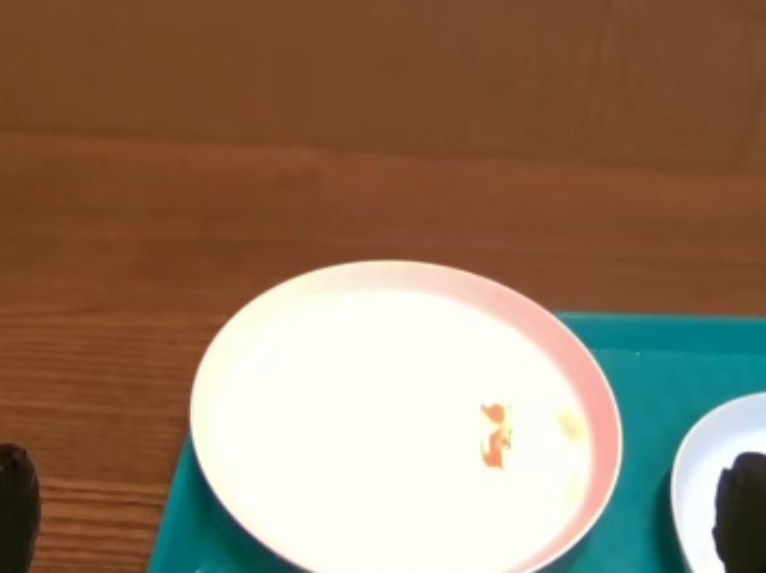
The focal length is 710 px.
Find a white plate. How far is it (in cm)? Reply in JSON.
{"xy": [407, 427], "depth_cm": 32.2}
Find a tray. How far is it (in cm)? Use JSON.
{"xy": [682, 364], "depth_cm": 38.3}
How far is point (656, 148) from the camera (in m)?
0.62
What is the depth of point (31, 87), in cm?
60.0
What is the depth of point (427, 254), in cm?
47.0
